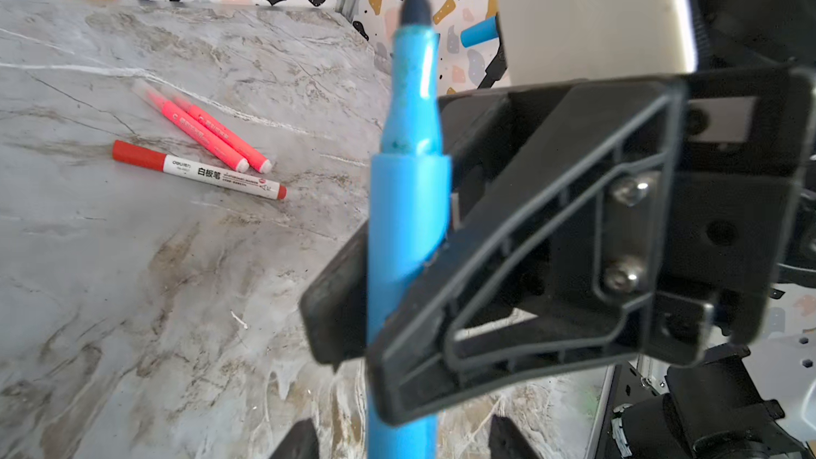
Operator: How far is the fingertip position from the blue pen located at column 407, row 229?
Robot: 56mm
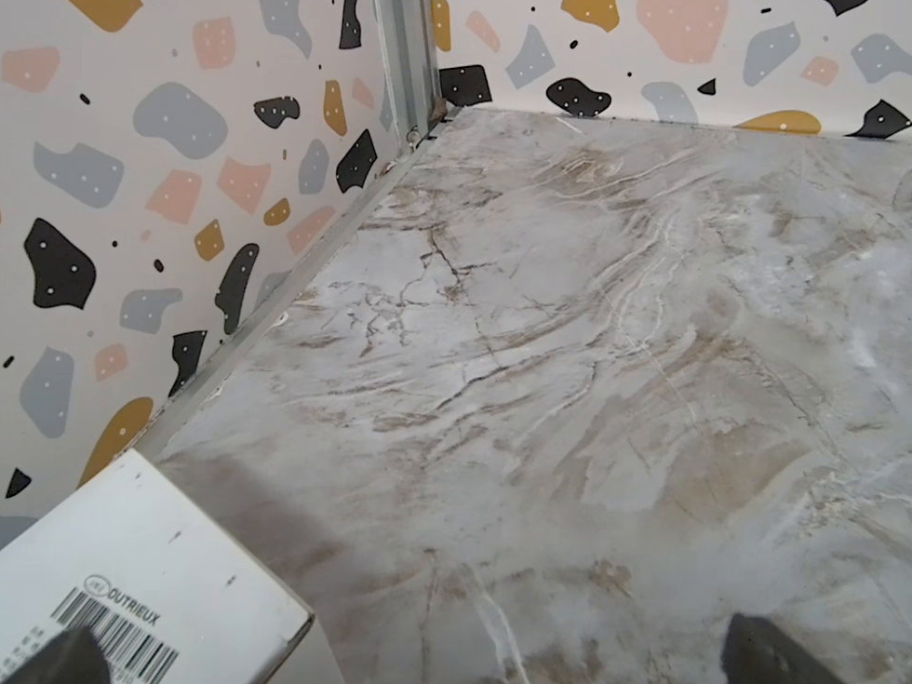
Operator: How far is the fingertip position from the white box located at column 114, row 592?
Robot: 108mm
